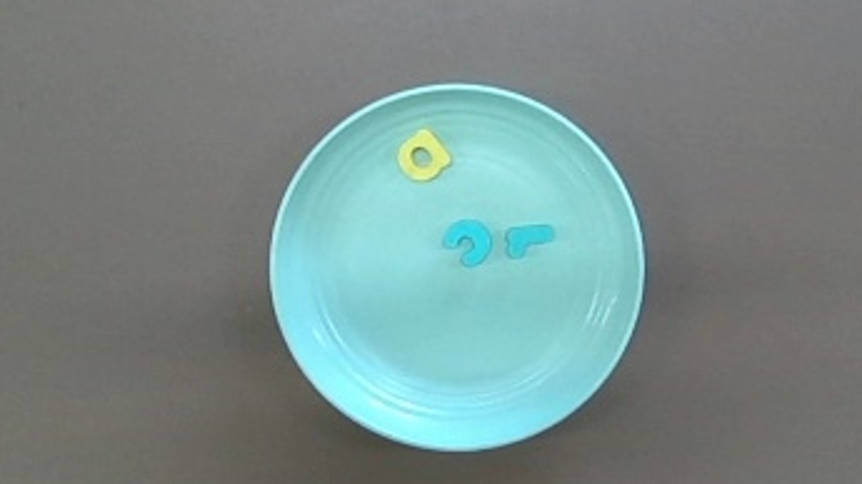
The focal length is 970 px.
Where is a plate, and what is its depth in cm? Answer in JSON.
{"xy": [458, 265], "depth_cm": 53.1}
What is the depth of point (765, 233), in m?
0.536
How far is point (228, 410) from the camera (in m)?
0.545
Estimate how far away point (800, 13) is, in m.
0.522
